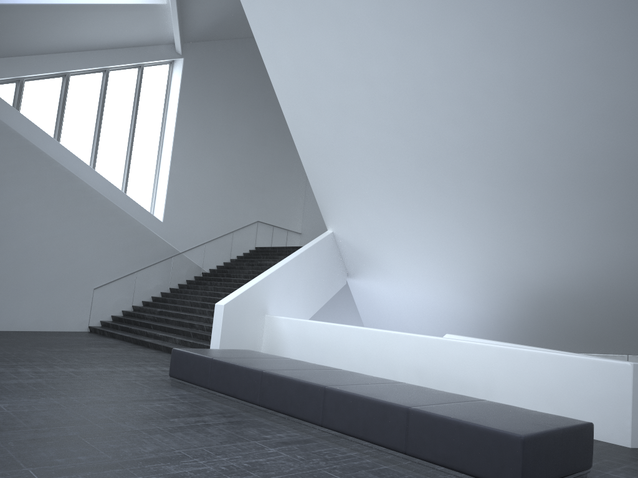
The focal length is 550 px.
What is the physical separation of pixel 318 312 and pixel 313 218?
4363 millimetres

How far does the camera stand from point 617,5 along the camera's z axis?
265 inches

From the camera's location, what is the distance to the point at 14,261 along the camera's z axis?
1444cm

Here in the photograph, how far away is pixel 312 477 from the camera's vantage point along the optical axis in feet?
15.5

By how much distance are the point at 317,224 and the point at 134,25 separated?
11.9 meters

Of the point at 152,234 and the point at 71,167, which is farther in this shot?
the point at 152,234

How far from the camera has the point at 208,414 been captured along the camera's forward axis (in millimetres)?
6738

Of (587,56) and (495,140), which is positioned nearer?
(587,56)

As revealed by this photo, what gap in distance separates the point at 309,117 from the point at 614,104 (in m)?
7.23

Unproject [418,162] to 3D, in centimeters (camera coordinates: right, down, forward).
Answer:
(210, -160, 1159)

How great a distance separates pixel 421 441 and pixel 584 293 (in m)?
7.16

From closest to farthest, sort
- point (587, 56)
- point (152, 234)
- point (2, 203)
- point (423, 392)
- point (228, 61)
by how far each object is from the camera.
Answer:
point (423, 392)
point (587, 56)
point (2, 203)
point (152, 234)
point (228, 61)

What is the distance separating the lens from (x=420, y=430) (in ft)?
16.9

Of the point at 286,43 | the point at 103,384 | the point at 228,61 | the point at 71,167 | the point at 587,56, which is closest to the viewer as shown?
the point at 587,56

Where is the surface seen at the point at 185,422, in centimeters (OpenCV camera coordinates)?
(-150, 207, 621)

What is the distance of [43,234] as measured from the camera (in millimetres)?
15120

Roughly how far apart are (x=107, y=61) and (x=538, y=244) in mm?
13422

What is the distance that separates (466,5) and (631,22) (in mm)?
2323

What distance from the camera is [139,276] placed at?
18.0 meters

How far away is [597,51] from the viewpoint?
729 centimetres

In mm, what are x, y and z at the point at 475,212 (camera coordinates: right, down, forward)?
(3233, -549, 11445)

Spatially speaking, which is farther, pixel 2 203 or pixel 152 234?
pixel 152 234

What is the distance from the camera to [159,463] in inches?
185
